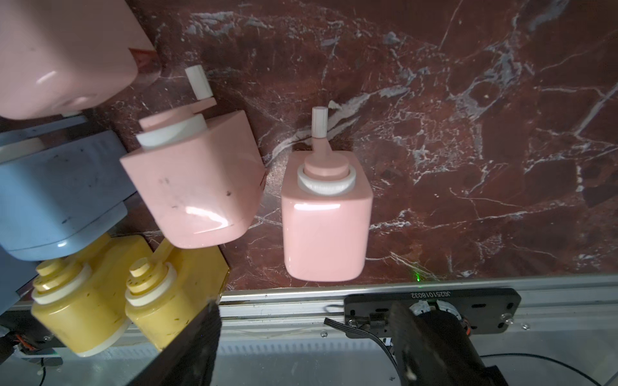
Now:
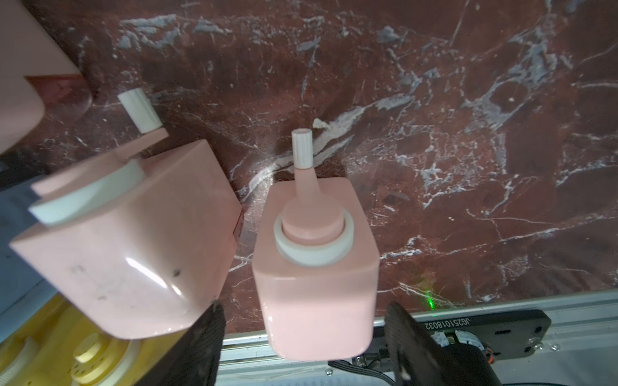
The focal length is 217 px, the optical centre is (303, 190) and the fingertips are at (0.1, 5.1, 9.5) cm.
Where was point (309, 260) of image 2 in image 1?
[323, 190]
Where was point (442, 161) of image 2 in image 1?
[430, 144]
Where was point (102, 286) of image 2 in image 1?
[177, 196]
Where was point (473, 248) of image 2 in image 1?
[454, 224]
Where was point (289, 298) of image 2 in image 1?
[306, 219]
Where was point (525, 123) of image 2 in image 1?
[497, 116]
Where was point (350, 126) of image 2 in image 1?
[357, 108]
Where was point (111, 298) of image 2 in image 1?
[181, 207]
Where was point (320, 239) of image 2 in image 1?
[332, 176]
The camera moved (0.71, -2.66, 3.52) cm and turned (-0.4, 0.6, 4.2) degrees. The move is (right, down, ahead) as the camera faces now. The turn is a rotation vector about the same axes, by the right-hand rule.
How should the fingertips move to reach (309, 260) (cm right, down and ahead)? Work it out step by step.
Match in image 1: (323, 190)
Lens distortion: small
Corrected for the turn = (323, 190) rotated by (0.4, -0.6, -4.2) degrees = (321, 187)
Parallax in y = 187 - 260 = -73 px
Pixels from centre = 187 - 190 = -3 px
Depth = (focal length × move down - pixels from centre × move ahead) / parallax = (217 × (-2.66) - (-3) × 3.52) / (-73) = (-577.22 - (-10.56)) / (-73) = -566.66 / (-73) = 7.8 cm
Right of the camera ≈ 0.2 cm
Down from the camera ≈ 2.3 cm
From the fingertips = (right, down, depth) - fingertips = (0.2, 2.3, 7.8) - (0.1, 5.1, 9.5) = (0.1, -2.8, -1.7) cm
Between the fingers? no
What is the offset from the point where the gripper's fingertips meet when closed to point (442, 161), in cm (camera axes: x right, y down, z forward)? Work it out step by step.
Match in image 1: (430, 144)
Lens distortion: small
Corrected for the turn = (430, 144) rotated by (0.4, -0.6, -4.2) degrees = (423, 134)
Parallax in y = 134 - 161 = -27 px
Pixels from centre = 134 - 190 = -56 px
Depth = (focal length × move down - pixels from centre × move ahead) / parallax = (217 × (-2.66) - (-56) × 3.52) / (-27) = (-577.22 - (-197.12)) / (-27) = -380.1 / (-27) = 14.1 cm
Right of the camera ≈ 9.0 cm
Down from the camera ≈ -1.7 cm
From the fingertips = (right, down, depth) - fingertips = (9.0, -1.7, 14.1) - (0.1, 5.1, 9.5) = (8.9, -6.8, 4.6) cm
Between the fingers? no
